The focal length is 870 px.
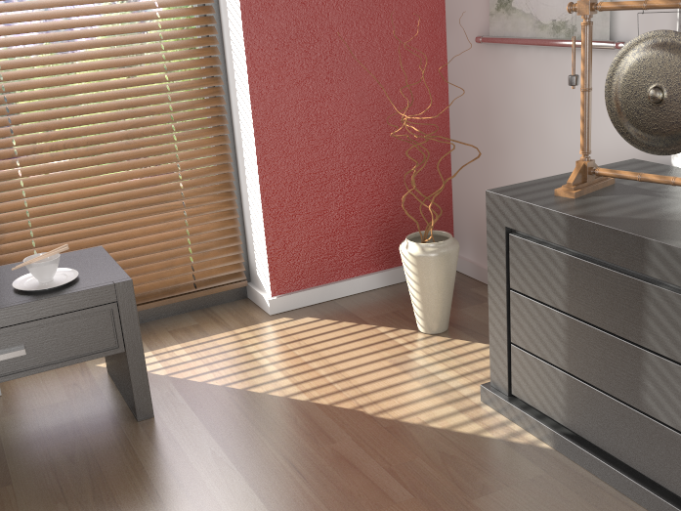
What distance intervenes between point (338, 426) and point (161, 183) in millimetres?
1183

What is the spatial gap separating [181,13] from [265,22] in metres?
0.30

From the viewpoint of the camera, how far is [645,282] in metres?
1.80

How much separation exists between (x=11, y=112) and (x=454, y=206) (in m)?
1.67

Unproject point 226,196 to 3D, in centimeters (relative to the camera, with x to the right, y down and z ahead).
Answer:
(-42, -22, 319)

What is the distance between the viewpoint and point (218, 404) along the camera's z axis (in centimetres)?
252

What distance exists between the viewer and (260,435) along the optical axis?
2338mm

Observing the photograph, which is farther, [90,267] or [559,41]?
[559,41]

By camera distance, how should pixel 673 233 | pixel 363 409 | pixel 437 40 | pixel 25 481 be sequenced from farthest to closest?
pixel 437 40, pixel 363 409, pixel 25 481, pixel 673 233

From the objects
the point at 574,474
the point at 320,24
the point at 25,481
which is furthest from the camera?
the point at 320,24

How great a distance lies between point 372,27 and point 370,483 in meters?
1.69

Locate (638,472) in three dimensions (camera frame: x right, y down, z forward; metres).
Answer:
(0.67, 0.49, 1.96)

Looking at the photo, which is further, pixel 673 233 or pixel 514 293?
pixel 514 293

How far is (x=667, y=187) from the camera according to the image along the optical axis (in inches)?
83.8

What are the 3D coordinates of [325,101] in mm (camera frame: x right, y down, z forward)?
(-53, -548, 3080)

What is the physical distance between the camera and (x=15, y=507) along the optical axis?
2.08m

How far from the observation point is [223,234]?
10.6ft

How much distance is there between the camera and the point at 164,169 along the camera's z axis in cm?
306

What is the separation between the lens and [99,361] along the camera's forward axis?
2888mm

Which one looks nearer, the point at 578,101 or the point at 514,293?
the point at 514,293

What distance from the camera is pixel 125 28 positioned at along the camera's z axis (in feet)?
9.45

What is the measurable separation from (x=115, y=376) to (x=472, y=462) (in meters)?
1.15

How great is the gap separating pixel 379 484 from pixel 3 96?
1733 millimetres
